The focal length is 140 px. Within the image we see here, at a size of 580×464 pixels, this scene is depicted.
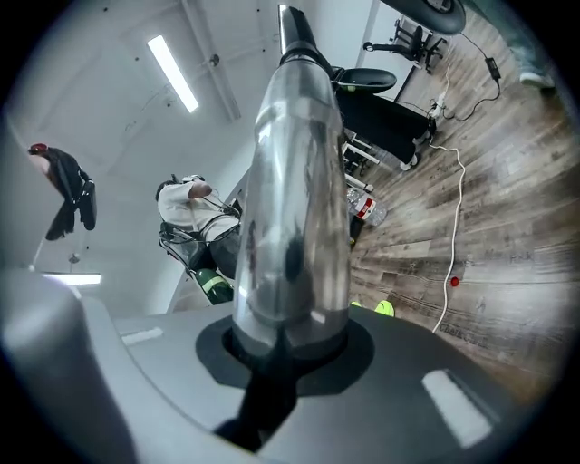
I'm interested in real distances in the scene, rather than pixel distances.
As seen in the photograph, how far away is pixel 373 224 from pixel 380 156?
2.150 m

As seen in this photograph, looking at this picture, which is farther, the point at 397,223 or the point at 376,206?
the point at 376,206

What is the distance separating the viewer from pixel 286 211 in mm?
61

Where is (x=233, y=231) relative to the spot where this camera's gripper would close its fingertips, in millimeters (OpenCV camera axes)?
(-261, -29, 506)

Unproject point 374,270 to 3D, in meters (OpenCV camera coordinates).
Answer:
(0.623, 0.326, 0.889)

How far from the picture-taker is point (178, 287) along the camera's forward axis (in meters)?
2.145

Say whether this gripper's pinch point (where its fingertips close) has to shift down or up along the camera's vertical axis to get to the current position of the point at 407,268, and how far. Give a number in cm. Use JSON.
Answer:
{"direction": "down", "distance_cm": 17.8}

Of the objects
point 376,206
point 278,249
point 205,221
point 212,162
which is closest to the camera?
point 278,249

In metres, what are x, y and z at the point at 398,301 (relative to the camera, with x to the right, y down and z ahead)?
(0.539, 0.375, 0.526)

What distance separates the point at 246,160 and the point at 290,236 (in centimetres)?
308.5

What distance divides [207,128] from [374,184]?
12.045ft

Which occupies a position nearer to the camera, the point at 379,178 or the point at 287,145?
the point at 287,145

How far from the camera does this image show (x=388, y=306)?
20.78 inches

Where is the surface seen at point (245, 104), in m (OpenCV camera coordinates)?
(-1.170, -3.153, 2.735)

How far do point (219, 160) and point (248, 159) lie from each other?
2.195 ft

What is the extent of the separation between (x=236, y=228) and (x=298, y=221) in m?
0.620

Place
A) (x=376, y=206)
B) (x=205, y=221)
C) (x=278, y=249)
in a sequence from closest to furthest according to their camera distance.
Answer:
(x=278, y=249), (x=205, y=221), (x=376, y=206)

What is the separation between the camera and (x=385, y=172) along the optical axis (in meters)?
1.684

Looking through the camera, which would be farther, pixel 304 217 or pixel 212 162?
pixel 212 162

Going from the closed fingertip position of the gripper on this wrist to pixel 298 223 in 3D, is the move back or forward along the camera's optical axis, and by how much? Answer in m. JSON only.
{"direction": "back", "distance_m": 0.046}

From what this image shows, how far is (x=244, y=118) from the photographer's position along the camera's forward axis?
9.402 ft

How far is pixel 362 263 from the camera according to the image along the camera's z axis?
114.1 centimetres

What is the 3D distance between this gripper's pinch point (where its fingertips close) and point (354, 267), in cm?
132.6

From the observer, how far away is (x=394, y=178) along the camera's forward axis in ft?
4.263

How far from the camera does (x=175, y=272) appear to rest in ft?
7.030

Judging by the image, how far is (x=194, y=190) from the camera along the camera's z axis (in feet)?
2.063

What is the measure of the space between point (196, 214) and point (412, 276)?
116.3 cm
